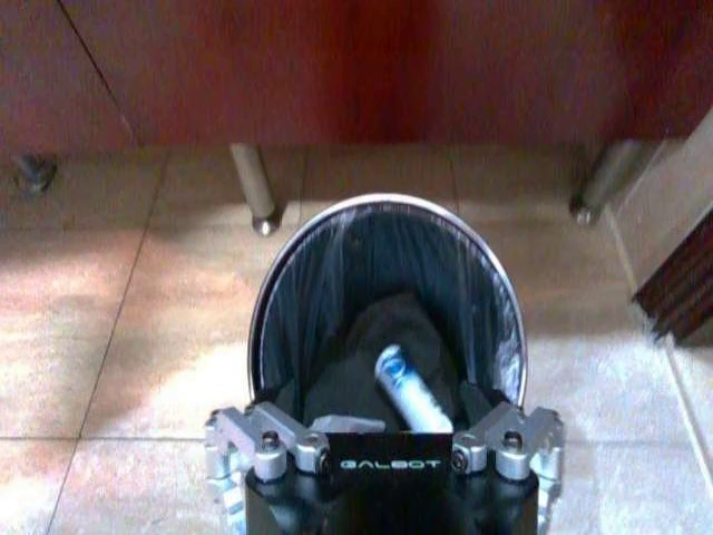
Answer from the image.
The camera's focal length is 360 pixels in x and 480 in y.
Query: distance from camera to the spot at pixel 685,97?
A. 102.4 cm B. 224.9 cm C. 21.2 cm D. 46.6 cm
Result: D
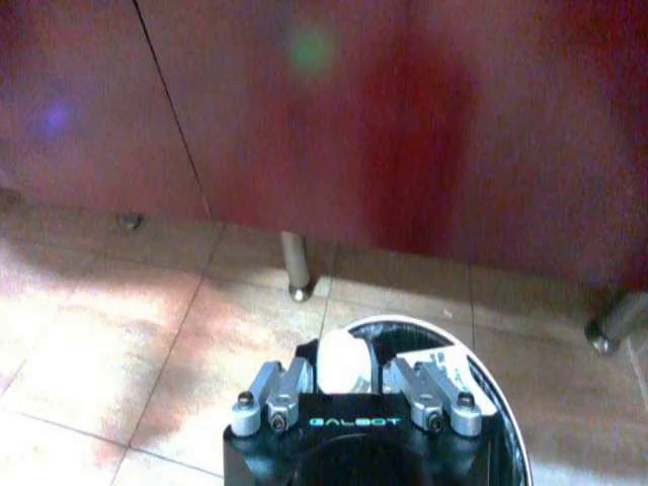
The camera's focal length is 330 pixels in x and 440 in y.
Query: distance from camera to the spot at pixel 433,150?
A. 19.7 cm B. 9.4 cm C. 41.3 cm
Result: C
